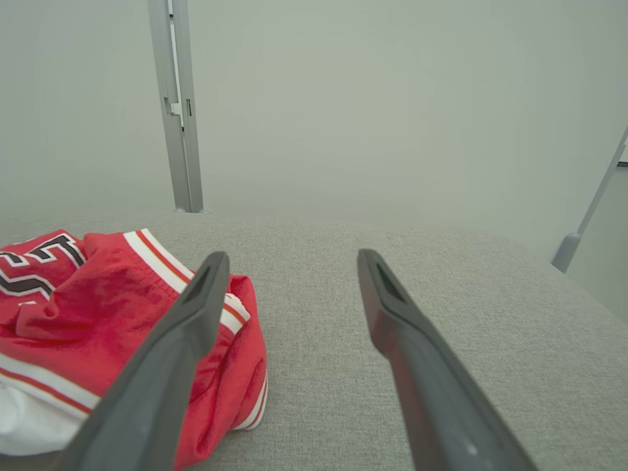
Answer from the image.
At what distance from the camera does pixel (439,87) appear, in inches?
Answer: 28 inches
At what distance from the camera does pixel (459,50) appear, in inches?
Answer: 26 inches
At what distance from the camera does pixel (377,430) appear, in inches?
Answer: 9 inches
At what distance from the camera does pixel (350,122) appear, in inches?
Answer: 29 inches
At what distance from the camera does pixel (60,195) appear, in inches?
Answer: 31 inches
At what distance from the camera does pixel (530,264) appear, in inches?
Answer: 18 inches
